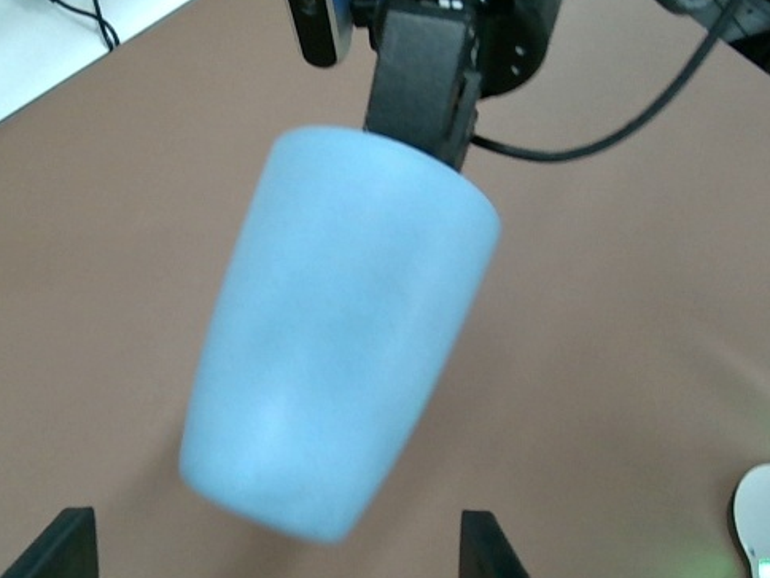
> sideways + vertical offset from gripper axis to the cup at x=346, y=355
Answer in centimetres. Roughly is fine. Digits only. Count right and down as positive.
[2, -5]
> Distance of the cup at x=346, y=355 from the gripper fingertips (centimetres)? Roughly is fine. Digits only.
6
